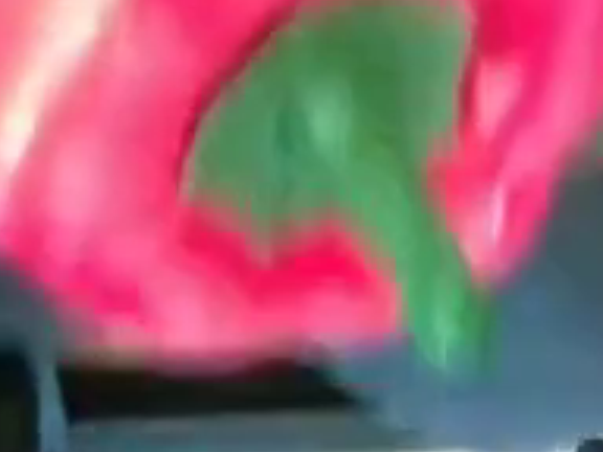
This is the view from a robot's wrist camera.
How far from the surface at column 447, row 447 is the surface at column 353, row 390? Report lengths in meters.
0.035 meters
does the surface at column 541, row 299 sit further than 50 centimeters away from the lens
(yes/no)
No
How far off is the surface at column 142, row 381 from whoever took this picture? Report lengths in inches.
9.5 inches
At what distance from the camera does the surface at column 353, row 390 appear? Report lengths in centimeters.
25.5 centimeters
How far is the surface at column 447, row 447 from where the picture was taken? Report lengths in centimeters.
27.3 centimeters
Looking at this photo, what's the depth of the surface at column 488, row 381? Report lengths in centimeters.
25.1 centimeters
